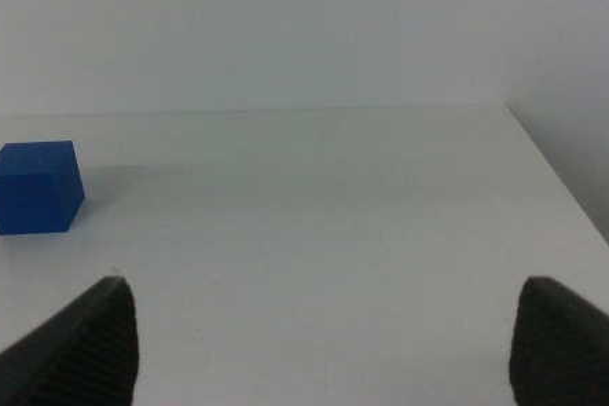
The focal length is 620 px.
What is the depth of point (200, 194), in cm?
50.1
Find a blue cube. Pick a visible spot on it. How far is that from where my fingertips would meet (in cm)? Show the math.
Where the fingertips would meet: pixel (320, 329), depth: about 11.9 cm
Blue cube: pixel (30, 178), depth: about 43.4 cm
Ahead = object depth - fingertip depth = 43.4 - 11.9 = 31.5 cm
Right of the fingertips: about -18.2 cm
Down from the fingertips: about -2.0 cm
Straight-line distance = sqrt(ahead^2 + right^2 + down^2) = sqrt(31.5^2 + (-18.2)^2 + (-2.0)^2) = 36.4 cm
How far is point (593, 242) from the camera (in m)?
0.427
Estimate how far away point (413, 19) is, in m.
0.603
